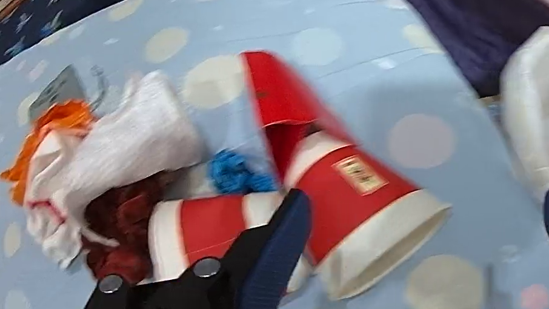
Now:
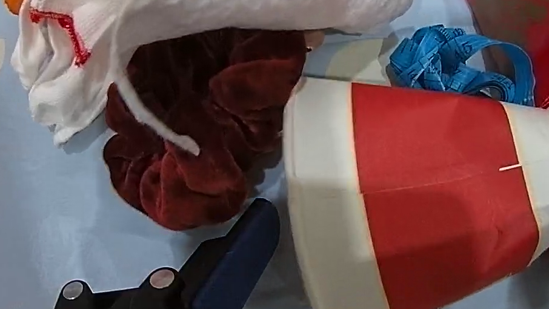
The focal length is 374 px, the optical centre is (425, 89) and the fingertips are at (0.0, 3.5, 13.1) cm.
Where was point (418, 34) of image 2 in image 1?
[215, 156]
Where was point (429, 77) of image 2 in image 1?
[221, 181]
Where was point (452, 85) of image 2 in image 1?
[232, 182]
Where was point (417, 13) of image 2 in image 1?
[225, 138]
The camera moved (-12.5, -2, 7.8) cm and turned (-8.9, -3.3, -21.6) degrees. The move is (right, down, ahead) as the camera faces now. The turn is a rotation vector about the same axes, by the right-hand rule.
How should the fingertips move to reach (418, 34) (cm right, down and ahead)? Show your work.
In image 1: (215, 156)
Lens distortion: too large to triangulate
Depth ≈ 15.1 cm
Right of the camera = (x - centre x) × depth / focal length = (418 - 425) × 15.1 / 374 = -0.3 cm
Down from the camera = (y - centre y) × depth / focal length = (34 - 89) × 15.1 / 374 = -2.2 cm
From the fingertips = (right, down, depth) - fingertips = (-0.3, -2.2, 15.1) - (0.0, 3.5, 13.1) = (-0.3, -5.7, 2.0) cm
Between the fingers? no
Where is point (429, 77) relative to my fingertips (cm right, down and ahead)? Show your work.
In image 1: (221, 181)
Lens distortion: too large to triangulate
Depth ≈ 14.1 cm
Right of the camera = (x - centre x) × depth / focal length = (429 - 425) × 14.1 / 374 = 0.2 cm
Down from the camera = (y - centre y) × depth / focal length = (77 - 89) × 14.1 / 374 = -0.5 cm
From the fingertips = (right, down, depth) - fingertips = (0.2, -0.5, 14.1) - (0.0, 3.5, 13.1) = (0.2, -4.0, 1.0) cm
Between the fingers? no
